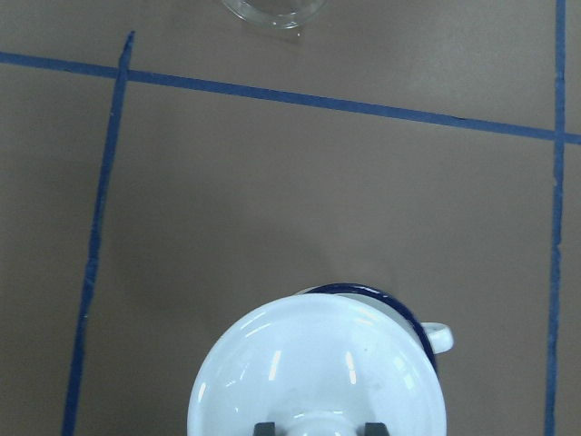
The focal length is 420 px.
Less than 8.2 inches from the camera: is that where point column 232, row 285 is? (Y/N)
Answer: N
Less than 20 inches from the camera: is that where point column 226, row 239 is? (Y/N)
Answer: Y
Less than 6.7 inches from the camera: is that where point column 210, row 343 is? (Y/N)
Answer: N
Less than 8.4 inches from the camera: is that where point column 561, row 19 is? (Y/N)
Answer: N
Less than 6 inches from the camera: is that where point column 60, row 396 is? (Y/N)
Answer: N
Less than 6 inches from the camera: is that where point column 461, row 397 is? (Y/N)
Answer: N
